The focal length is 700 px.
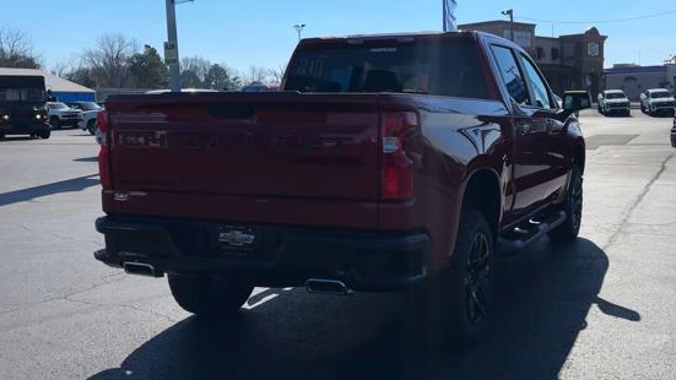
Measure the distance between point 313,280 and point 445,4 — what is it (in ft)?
106

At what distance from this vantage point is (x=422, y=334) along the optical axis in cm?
482

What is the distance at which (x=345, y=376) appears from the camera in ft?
14.0

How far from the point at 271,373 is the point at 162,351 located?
0.88 m

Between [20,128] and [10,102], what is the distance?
49.6 inches

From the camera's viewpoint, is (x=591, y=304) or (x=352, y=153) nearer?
(x=352, y=153)

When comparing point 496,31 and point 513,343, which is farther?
point 496,31

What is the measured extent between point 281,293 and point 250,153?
2536 millimetres

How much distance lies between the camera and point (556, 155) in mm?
6736

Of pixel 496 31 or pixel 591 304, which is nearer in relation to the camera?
pixel 591 304

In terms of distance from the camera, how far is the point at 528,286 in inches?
245

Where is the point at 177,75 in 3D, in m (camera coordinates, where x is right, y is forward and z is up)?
(-4.19, 18.29, 2.99)

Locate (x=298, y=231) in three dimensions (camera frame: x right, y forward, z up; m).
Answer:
(-0.21, 3.82, -0.22)

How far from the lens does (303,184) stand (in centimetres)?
379

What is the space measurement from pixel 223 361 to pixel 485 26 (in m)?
68.5

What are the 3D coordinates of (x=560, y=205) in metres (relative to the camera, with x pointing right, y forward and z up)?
(2.34, 7.42, -0.16)

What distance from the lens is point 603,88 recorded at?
258ft

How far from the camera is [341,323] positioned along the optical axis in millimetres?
5339

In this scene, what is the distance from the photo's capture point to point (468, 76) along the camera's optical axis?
5573 millimetres

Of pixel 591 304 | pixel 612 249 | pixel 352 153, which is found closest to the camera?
pixel 352 153

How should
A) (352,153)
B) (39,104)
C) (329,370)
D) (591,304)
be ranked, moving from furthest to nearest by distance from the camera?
1. (39,104)
2. (591,304)
3. (329,370)
4. (352,153)

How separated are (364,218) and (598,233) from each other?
5699 mm

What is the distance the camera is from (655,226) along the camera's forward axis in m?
8.77
